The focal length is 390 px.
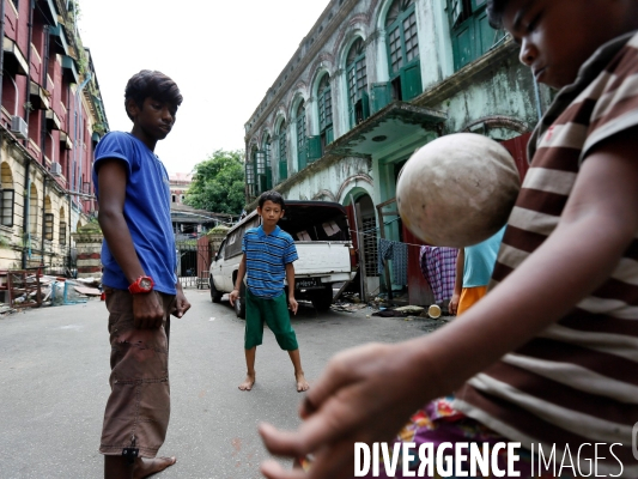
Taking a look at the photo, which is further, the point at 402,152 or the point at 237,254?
the point at 402,152

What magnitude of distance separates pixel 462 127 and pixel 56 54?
19008mm

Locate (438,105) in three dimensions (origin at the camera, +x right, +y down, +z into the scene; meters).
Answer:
(2.71, -3.03, 9.02)

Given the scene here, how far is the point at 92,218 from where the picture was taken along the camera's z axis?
2428cm

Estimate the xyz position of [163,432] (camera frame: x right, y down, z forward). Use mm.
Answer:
(-667, 828, 1661)

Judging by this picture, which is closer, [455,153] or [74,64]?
[455,153]

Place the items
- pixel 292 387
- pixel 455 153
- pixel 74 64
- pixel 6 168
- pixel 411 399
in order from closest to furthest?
pixel 411 399 < pixel 455 153 < pixel 292 387 < pixel 6 168 < pixel 74 64

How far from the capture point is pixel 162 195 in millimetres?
1906

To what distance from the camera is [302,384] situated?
3405mm

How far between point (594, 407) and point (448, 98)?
915cm

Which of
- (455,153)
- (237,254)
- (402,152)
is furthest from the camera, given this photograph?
(402,152)

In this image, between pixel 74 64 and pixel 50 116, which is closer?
pixel 50 116

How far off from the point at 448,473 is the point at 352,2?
13.0 metres

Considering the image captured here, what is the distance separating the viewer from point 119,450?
152 centimetres

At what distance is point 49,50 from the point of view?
17.0m

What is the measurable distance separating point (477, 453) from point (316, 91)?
14731mm

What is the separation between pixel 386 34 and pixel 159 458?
36.5ft

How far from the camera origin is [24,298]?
1081 cm

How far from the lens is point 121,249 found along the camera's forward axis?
1.55m

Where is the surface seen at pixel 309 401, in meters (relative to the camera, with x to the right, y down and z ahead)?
(-0.01, 0.20, 0.48)

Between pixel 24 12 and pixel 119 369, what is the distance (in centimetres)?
1769

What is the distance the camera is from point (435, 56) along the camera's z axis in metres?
9.06

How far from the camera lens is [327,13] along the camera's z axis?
12.9m
